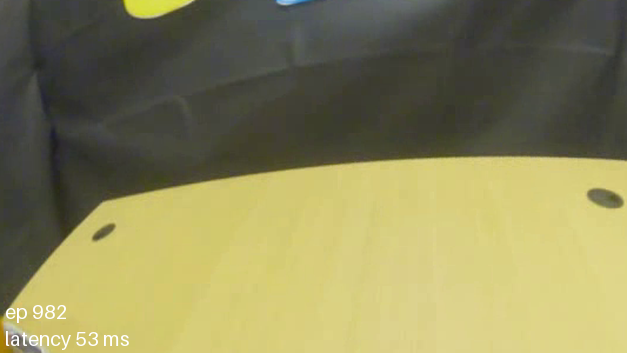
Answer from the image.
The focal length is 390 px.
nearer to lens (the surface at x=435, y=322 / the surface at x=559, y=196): The surface at x=435, y=322
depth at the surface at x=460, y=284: 333 millimeters
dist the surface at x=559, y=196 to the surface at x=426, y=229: 208 millimeters
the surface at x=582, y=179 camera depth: 481 millimeters
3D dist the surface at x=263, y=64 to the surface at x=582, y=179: 636 millimeters
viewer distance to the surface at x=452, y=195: 502 millimeters
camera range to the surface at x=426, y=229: 437 millimeters
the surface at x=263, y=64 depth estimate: 757 millimeters
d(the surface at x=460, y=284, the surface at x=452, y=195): 200 millimeters
